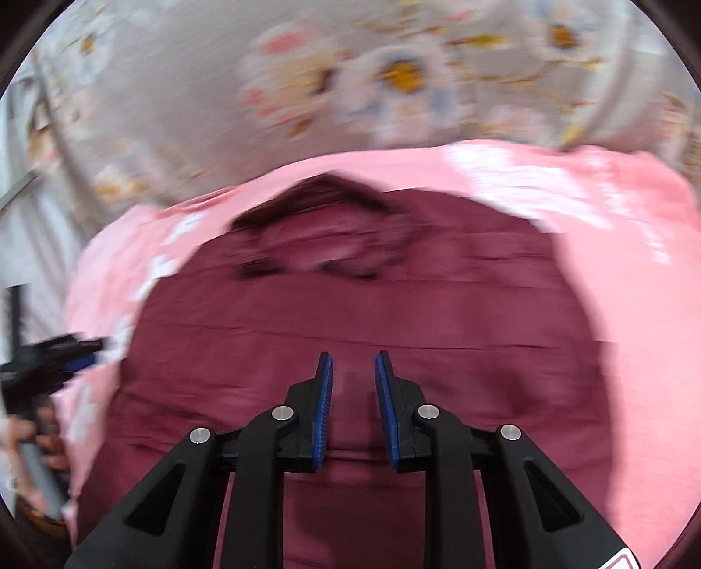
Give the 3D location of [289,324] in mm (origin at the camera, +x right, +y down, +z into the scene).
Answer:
(-57, 27, 241)

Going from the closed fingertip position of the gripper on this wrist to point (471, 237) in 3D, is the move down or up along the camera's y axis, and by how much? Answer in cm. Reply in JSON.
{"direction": "up", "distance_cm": 9.1}

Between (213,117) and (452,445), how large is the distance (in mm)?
536

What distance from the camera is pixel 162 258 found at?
448mm

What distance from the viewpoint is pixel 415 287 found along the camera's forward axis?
22.5 centimetres

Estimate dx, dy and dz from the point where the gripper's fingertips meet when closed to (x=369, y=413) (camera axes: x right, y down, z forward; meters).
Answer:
(0.010, 0.040, 0.033)

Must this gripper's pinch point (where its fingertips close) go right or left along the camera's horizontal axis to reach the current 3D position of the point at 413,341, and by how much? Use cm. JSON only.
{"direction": "right", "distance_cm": 4.3}

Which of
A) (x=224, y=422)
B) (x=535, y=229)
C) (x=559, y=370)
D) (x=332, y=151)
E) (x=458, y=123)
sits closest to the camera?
(x=559, y=370)

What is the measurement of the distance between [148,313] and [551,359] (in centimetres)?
46.2

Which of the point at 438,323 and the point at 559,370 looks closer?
the point at 559,370

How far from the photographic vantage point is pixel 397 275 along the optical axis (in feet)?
0.79

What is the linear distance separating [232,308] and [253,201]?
0.24m

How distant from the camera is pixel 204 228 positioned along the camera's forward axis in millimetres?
456

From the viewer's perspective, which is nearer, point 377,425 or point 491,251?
point 377,425

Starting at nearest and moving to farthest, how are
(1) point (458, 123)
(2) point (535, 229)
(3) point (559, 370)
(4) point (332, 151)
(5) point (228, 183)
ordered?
(3) point (559, 370), (2) point (535, 229), (1) point (458, 123), (4) point (332, 151), (5) point (228, 183)

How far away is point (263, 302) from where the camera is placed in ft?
0.88

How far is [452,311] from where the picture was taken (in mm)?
198

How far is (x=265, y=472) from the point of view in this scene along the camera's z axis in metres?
0.05

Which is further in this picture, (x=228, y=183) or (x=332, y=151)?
(x=228, y=183)

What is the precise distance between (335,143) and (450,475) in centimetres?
50.0

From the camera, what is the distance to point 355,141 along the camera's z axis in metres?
0.43

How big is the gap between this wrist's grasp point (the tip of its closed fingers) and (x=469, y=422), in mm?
80

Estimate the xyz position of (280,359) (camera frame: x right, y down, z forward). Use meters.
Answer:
(-0.060, 0.054, 0.216)

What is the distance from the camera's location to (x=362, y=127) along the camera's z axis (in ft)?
1.33

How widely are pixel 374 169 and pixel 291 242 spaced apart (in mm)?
193

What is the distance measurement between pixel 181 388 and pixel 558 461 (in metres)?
0.30

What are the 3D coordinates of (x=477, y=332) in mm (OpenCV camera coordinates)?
(90, 28, 179)
